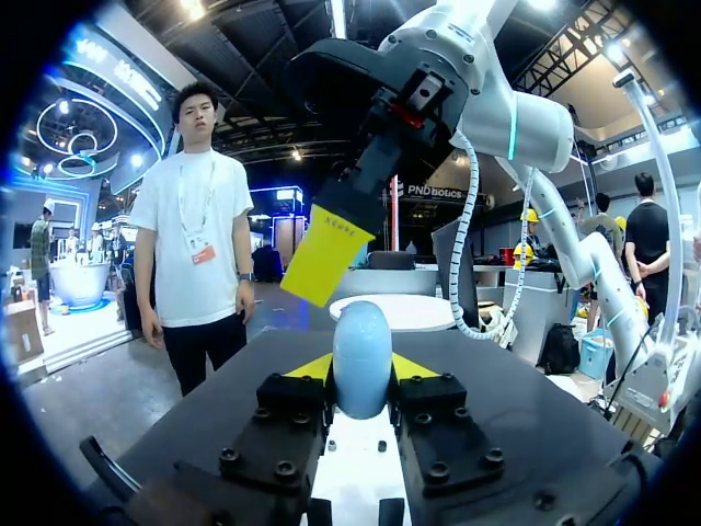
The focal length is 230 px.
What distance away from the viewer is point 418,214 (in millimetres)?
5640

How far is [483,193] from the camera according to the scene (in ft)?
17.717

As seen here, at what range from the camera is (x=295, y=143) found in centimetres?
511.3

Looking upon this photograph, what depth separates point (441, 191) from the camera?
16.555ft

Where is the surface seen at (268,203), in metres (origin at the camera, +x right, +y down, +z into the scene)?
(-2.435, -1.719, 5.596)

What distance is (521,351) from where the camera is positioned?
1.734m

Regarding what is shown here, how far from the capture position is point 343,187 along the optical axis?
92mm

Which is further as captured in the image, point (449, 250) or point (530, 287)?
point (530, 287)

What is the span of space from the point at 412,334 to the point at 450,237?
0.655m

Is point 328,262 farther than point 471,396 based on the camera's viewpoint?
No

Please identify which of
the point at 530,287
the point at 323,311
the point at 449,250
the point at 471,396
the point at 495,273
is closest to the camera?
the point at 471,396

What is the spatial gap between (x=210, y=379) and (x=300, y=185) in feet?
19.364

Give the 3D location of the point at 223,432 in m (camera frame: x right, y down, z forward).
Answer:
(-0.183, 0.218, 0.208)

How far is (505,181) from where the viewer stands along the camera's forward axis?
4.482m

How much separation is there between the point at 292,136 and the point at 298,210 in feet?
6.647

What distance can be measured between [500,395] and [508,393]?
0.058 feet

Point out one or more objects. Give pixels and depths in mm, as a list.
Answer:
- closed case (363, 356): 77 mm

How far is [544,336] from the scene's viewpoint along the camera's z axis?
148.8 centimetres
